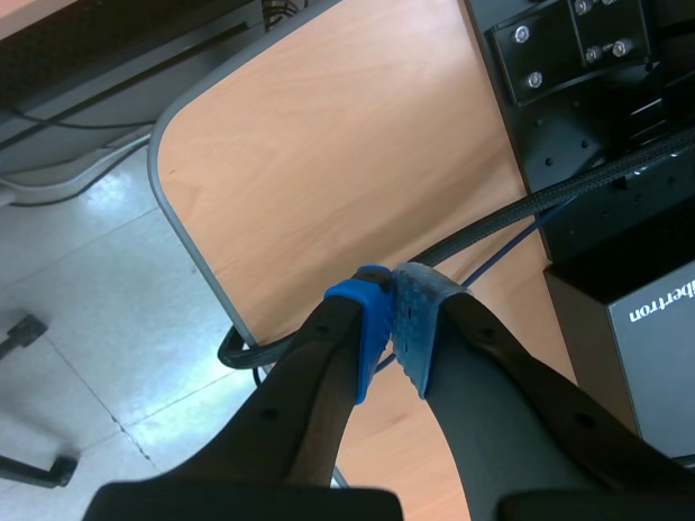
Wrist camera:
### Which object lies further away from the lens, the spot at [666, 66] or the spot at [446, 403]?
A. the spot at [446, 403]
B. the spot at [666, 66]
B

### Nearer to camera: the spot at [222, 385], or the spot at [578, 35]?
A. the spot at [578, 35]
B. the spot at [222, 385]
A

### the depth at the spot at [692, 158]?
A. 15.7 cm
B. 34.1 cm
B

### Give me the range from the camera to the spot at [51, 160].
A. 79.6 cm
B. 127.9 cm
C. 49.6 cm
A

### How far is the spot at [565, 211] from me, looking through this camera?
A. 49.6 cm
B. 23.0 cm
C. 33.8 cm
C

